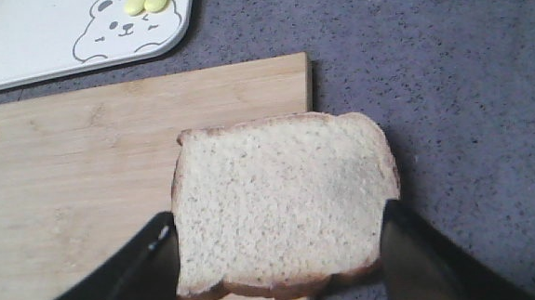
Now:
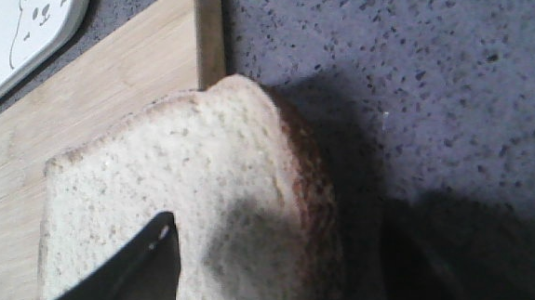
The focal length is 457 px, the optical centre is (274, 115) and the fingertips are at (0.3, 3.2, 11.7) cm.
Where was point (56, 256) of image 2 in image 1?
[192, 190]
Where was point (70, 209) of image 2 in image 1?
[208, 163]
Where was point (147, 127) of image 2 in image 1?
[287, 126]
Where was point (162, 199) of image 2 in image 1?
[298, 165]
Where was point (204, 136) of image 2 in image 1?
[332, 138]
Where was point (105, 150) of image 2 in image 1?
[247, 133]
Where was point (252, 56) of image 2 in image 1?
[332, 108]
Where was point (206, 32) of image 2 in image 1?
[309, 86]
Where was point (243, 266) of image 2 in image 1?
[358, 202]
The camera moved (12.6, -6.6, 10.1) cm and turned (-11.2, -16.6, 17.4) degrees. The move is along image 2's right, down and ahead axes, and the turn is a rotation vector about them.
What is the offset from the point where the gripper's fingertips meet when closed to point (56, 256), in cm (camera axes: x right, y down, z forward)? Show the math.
Match in image 1: (192, 190)
Lens distortion: small
With the camera's turn undone = (192, 190) rotated by (11.2, 16.6, -17.4) degrees = (336, 101)
Shift in x = 336 − 56 = 280 px
Pixels from centre = 336 − 274 = 62 px
Depth = (focal length × move right − pixels from centre × move ahead) / shift = (457 × 12.6 − 62 × 10.1) / 280 = (5758.2 − 626.2) / 280 = 5132 / 280 = 18.3 cm
Right of the camera = (x − centre x) × depth / focal length = (56 − 274) × 18.3 / 457 = -8.7 cm
Down from the camera = (y − centre y) × depth / focal length = (256 − 115) × 18.3 / 457 = 5.6 cm
From the fingertips = (right, down, depth) − fingertips = (-8.7, 5.6, 18.3) − (0.3, 3.2, 11.7) = (-9.0, 2.4, 6.6) cm
Between the fingers? no
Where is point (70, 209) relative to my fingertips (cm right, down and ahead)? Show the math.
Match in image 1: (208, 163)
Lens distortion: small
With the camera's turn undone = (208, 163) rotated by (11.2, 16.6, -17.4) degrees = (344, 71)
Shift in x = 344 − 70 = 274 px
Pixels from centre = 344 − 274 = 70 px
Depth = (focal length × move right − pixels from centre × move ahead) / shift = (457 × 12.6 − 70 × 10.1) / 274 = (5758.2 − 707) / 274 = 5051.2 / 274 = 18.4 cm
Right of the camera = (x − centre x) × depth / focal length = (70 − 274) × 18.4 / 457 = -8.2 cm
Down from the camera = (y − centre y) × depth / focal length = (209 − 115) × 18.4 / 457 = 3.8 cm
From the fingertips = (right, down, depth) − fingertips = (-8.2, 3.8, 18.4) − (0.3, 3.2, 11.7) = (-8.5, 0.6, 6.7) cm
Between the fingers? no
